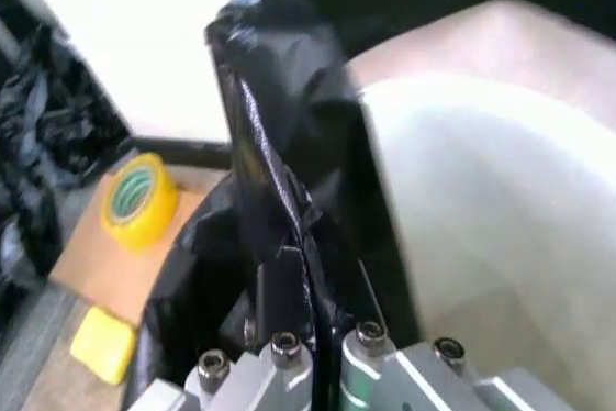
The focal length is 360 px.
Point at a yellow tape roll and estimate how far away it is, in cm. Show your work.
Position in the image: (142, 193)
Opposite edges: (115, 176), (166, 227)
Size in pixels = sqrt((166 - 115)^2 + (227 - 176)^2) = 72 px
True size: about 12.5 cm
Distance = focal length * true size / size in pixels = 360 * 12.5 / 72 = 62.5 cm
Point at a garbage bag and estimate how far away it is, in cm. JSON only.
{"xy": [291, 234], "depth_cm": 12.6}
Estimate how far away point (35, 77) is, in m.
0.92
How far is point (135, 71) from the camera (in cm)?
60.1
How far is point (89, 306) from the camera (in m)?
0.65
